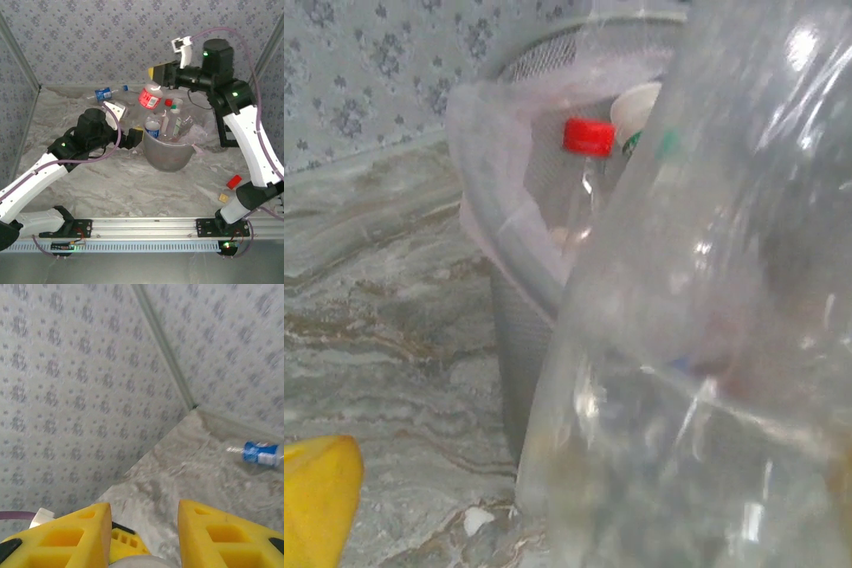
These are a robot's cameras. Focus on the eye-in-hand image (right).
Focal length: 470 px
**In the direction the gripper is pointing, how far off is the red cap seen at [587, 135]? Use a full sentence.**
The along-axis distance from the fingertips to the red cap seen at [587, 135] works out to 209mm.

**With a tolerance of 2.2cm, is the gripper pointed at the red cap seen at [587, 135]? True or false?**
false

